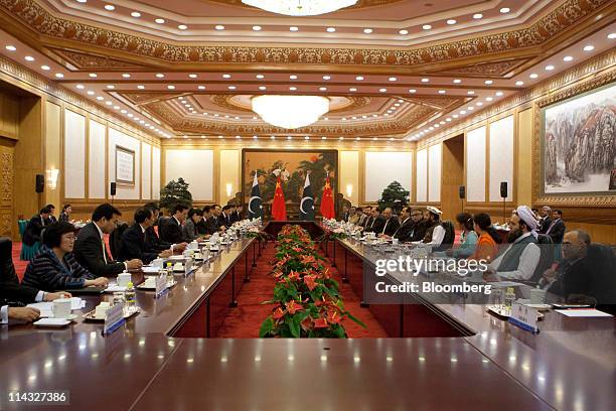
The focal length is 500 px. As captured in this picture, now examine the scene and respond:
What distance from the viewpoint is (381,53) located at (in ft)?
29.7

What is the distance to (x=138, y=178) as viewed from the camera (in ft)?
53.7

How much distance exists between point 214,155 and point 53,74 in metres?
9.39

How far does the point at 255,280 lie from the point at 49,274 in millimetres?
4420

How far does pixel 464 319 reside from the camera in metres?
2.29

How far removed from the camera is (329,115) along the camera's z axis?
645 inches

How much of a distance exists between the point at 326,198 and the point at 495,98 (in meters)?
5.31

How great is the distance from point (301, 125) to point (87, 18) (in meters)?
6.61

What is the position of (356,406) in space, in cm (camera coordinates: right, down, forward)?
(13, 52, 129)

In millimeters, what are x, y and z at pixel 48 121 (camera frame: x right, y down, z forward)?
(-5442, -1765, 10570)

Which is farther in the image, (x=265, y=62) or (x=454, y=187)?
(x=454, y=187)

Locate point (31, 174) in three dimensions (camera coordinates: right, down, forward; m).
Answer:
(-5.64, -0.63, 10.27)

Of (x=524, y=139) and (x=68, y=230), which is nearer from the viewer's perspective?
(x=68, y=230)

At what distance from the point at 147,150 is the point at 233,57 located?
9496mm

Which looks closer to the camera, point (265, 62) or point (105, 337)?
point (105, 337)

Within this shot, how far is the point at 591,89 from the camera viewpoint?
8.67m

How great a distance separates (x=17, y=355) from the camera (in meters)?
1.68

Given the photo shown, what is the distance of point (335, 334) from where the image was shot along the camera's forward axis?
6.81 feet

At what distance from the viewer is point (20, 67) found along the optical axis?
30.4 ft

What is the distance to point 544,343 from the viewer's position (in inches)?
75.4

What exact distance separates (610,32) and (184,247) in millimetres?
6554

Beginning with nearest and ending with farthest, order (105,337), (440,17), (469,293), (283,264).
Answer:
1. (105,337)
2. (469,293)
3. (283,264)
4. (440,17)

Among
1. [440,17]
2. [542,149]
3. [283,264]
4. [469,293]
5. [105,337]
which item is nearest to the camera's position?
[105,337]
